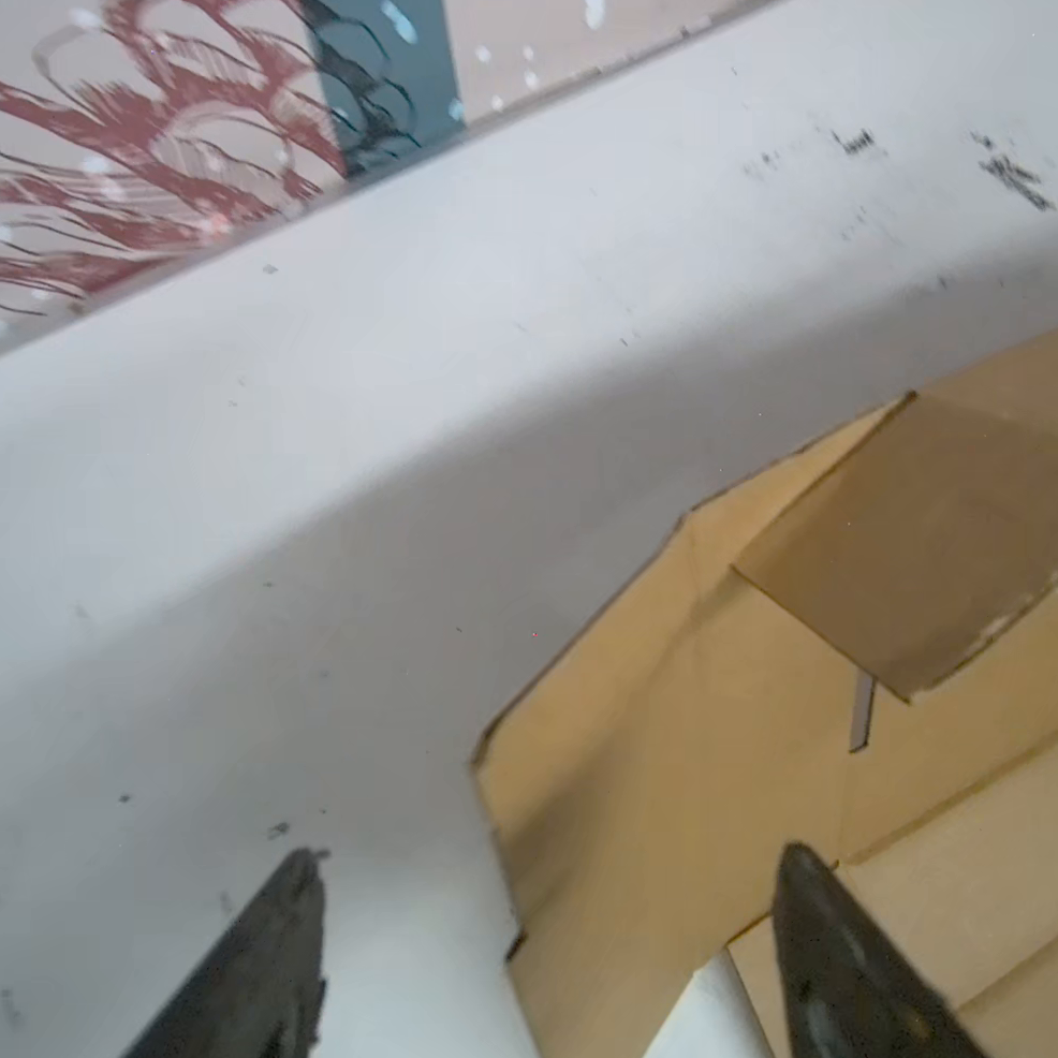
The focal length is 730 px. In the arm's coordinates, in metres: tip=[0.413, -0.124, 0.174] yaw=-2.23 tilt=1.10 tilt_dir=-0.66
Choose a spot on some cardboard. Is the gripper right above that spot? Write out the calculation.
Cardboard: at (1043, 526)
Where the gripper would land: (537, 962)
Gap right in the picture ≈ 0.074 m
Gap up in the picture ≈ 0.041 m
Picture right, in the arm's axes = (cos(yaw), sin(yaw)) = (cos(-2.23), sin(-2.23)) = (-0.612, -0.790)
Picture up, in the arm's axes = (-sin(yaw), cos(yaw)) = (0.790, -0.612)
Move = gap right × picture right + gap up × picture up = 0.074 × (-0.612, -0.790) + 0.041 × (0.790, -0.612) = (-0.013, -0.084) m
Goal = tip + move = (0.413, -0.124) + (-0.013, -0.084) = (0.400, -0.208) m
Length of the move = √((-0.013)² + (-0.084)²) = 0.085 m
Lined up (within 0.02 m)? 0.085 ≥ 0.02, so no
